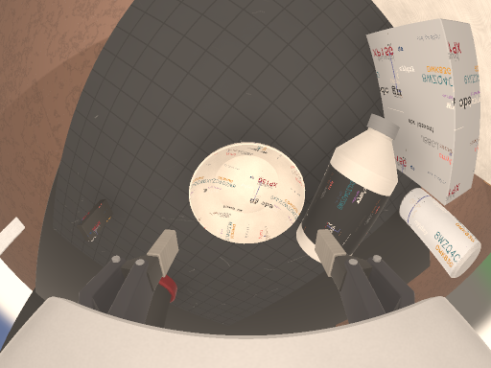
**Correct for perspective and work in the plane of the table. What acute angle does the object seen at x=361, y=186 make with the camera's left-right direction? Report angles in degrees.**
74 deg

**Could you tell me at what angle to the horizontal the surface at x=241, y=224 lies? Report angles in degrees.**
46 deg

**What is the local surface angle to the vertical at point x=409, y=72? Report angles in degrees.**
0 deg

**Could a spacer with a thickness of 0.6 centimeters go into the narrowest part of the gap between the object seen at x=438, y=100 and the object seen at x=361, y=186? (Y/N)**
Y

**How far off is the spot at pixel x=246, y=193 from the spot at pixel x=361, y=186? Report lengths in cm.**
11.5 centimeters

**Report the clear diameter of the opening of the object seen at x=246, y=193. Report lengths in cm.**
10.6 centimeters

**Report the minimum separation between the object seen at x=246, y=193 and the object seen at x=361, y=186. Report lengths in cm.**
1.1 centimeters

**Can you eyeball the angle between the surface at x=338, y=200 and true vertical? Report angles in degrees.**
36 deg

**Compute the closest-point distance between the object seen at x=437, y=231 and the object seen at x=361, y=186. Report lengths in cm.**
8.4 centimeters

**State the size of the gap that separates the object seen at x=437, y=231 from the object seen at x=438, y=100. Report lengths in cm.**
5.7 centimeters

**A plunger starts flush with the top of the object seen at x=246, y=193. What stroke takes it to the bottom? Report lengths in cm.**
2.8 centimeters

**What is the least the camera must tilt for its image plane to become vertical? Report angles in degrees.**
63 deg

